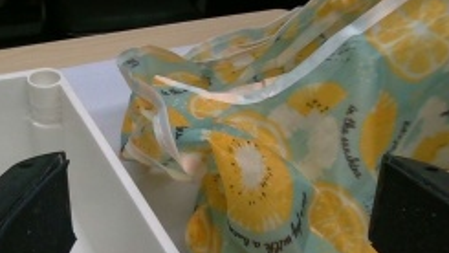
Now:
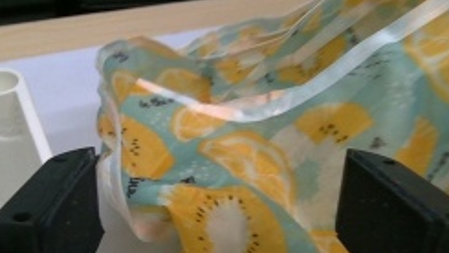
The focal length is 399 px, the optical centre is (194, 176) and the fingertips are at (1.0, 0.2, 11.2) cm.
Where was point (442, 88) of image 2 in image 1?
[397, 67]
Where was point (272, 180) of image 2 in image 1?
[273, 147]
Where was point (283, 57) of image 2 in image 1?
[268, 61]
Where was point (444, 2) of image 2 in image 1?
[393, 3]
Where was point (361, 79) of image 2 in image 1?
[336, 63]
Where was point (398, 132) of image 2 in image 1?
[367, 101]
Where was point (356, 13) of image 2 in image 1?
[326, 22]
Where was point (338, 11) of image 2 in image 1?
[311, 21]
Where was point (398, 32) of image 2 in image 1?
[361, 26]
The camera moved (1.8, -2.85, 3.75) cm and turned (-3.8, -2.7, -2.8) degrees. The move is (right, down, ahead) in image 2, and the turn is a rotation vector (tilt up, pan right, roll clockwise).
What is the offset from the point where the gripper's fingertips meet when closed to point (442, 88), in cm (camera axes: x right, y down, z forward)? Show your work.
In image 1: (397, 67)
Lens distortion: small
Without the rotation = (397, 67) rotated by (3.8, 2.7, 2.8) degrees = (432, 46)
Disparity in y = 46 - 88 = -42 px
Pixels from centre = 46 - 176 = -130 px
Depth = (focal length · move down - pixels from centre · move ahead) / disparity = (399 · (-2.85) - (-130) · 3.75) / (-42) = (-1137.15 - (-487.5)) / (-42) = -649.65 / (-42) = 15.5 cm
Right of the camera = (x - centre x) · depth / focal length = (442 - 194) · 15.5 / 399 = 9.6 cm
Down from the camera = (y - centre y) · depth / focal length = (88 - 176) · 15.5 / 399 = -3.4 cm
Offset = (right, down, depth) - fingertips = (9.6, -3.4, 15.5) - (1.0, 0.2, 11.2) = (8.6, -3.6, 4.3) cm
Between the fingers? no
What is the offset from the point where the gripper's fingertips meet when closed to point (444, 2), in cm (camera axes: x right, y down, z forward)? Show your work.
In image 1: (393, 3)
Lens distortion: small
Without the rotation = (393, 3) rotated by (3.8, 2.7, 2.8) degrees = (433, -23)
Disparity in y = -23 - 2 = -25 px
Pixels from centre = -23 - 176 = -199 px
Depth = (focal length · move down - pixels from centre · move ahead) / disparity = (399 · (-2.85) - (-199) · 3.75) / (-25) = (-1137.15 - (-746.25)) / (-25) = -390.9 / (-25) = 15.6 cm
Right of the camera = (x - centre x) · depth / focal length = (444 - 194) · 15.6 / 399 = 9.8 cm
Down from the camera = (y - centre y) · depth / focal length = (2 - 176) · 15.6 / 399 = -6.8 cm
Offset = (right, down, depth) - fingertips = (9.8, -6.8, 15.6) - (1.0, 0.2, 11.2) = (8.8, -7.0, 4.4) cm
Between the fingers? no
